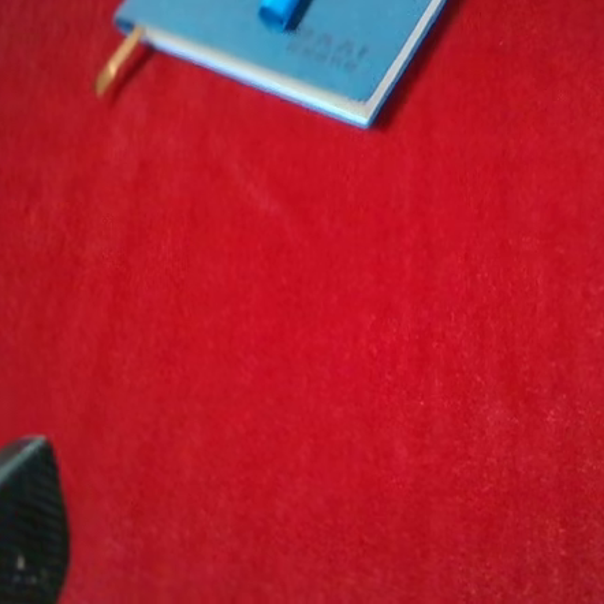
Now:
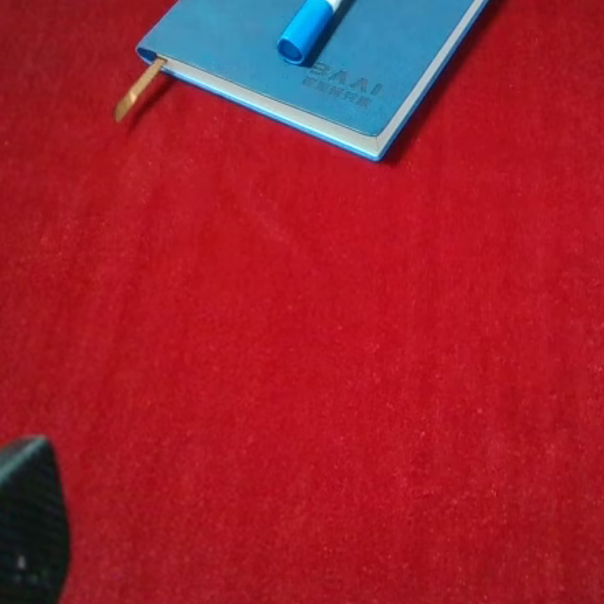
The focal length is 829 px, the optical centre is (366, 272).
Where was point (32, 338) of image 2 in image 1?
[23, 319]
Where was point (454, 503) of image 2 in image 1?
[454, 472]
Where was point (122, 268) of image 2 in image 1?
[111, 245]
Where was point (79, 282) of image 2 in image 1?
[69, 261]
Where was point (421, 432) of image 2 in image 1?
[419, 402]
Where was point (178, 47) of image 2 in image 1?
[156, 15]
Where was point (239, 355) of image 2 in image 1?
[234, 331]
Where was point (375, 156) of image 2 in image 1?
[364, 122]
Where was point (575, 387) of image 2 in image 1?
[574, 351]
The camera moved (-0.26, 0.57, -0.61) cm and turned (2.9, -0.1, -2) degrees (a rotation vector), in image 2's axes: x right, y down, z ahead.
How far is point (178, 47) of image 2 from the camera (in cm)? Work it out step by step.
In image 1: (156, 15)
Lens distortion: small
Without the rotation = (156, 15) rotated by (-2.9, 0.1, 2) degrees = (169, 53)
Parallax in x = 169 − 178 = -9 px, too small to triangulate
Estimated depth ≈ 48.3 cm
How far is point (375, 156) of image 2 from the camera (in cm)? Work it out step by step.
In image 1: (364, 122)
Lens distortion: small
Without the rotation = (364, 122) rotated by (-2.9, 0.1, 2) degrees = (370, 165)
Parallax in y = 165 − 156 = 9 px, too small to triangulate
Estimated depth ≈ 44.8 cm
